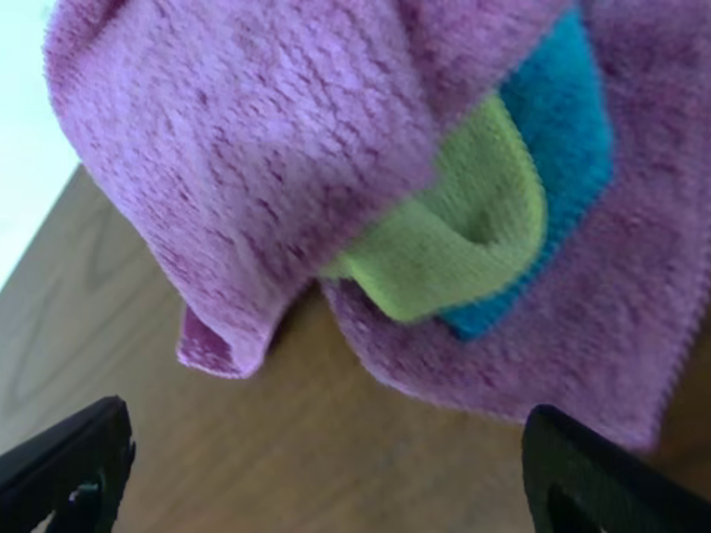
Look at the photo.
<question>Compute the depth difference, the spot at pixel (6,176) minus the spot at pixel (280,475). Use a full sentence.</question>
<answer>The camera's distance to the spot at pixel (6,176) is greater than its distance to the spot at pixel (280,475) by 16.8 cm.</answer>
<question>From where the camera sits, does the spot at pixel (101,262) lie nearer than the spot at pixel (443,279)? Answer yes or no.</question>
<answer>No</answer>
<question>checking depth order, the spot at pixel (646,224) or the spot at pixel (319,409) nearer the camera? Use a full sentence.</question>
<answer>The nearer to the camera, of the spot at pixel (646,224) and the spot at pixel (319,409), is the spot at pixel (646,224).</answer>
